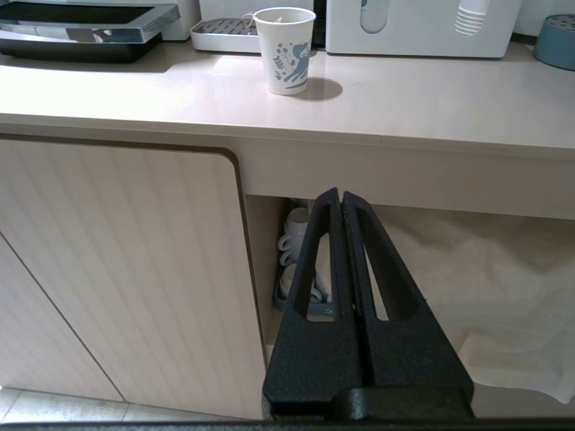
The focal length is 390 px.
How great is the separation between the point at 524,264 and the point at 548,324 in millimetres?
130

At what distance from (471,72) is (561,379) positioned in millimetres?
593

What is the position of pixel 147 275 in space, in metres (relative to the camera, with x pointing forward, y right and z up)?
(0.668, -0.234, -0.101)

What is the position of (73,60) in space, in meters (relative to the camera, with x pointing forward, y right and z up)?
(0.623, -0.330, 0.240)

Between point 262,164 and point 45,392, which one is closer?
point 262,164

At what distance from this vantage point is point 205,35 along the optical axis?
0.625 m

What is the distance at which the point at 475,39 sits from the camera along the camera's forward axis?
1.908 feet

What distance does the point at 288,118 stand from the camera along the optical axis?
469mm

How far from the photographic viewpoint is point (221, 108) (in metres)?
0.492

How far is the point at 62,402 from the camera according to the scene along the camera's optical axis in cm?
112.8

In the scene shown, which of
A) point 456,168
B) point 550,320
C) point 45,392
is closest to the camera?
point 456,168

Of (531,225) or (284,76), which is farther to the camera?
(531,225)

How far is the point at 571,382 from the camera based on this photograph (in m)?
0.699

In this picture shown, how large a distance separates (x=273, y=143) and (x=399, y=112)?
0.519ft

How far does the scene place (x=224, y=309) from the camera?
698 millimetres

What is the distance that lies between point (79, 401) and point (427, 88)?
1.205 m

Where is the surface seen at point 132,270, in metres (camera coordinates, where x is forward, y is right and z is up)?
(0.665, -0.258, -0.091)

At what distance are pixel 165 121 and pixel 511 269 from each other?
622 mm

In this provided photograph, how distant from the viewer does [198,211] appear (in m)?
0.548

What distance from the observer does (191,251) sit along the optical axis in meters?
0.605

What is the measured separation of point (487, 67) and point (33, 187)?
0.685m

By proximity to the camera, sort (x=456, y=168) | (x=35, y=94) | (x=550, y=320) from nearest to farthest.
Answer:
1. (x=456, y=168)
2. (x=35, y=94)
3. (x=550, y=320)

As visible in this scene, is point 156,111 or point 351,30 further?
point 351,30
